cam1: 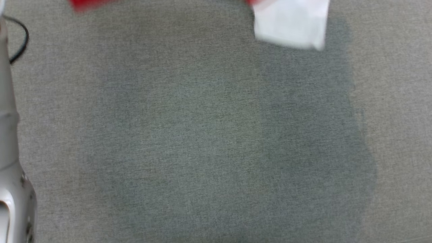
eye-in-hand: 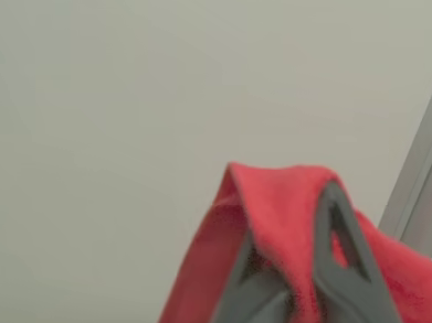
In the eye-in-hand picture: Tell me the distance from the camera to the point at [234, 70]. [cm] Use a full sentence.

The range from the camera to the point at [234, 70] is 39.9 cm.

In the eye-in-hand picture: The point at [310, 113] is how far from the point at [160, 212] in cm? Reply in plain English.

Straight-line distance, the point at [160, 212] to the point at [310, 113]: 13.7 cm.

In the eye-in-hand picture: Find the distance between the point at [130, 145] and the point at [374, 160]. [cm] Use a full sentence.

The segment joining the point at [130, 145] and the point at [374, 160] has a length of 19.0 cm.

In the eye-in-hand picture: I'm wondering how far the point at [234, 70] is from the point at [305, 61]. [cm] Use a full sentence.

The straight-line distance between the point at [305, 61] and the point at [234, 70] is 5.3 cm.

